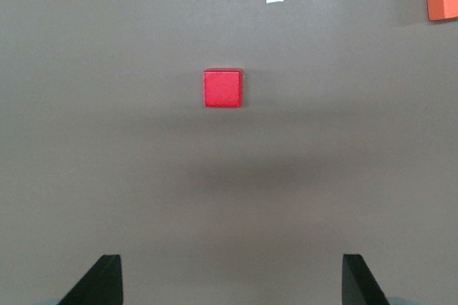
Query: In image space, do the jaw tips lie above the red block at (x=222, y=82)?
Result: no
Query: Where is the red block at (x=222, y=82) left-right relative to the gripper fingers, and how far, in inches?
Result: left 1.4in
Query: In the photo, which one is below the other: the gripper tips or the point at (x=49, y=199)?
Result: the gripper tips
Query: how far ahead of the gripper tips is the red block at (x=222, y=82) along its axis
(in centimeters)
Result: approximately 34.1cm
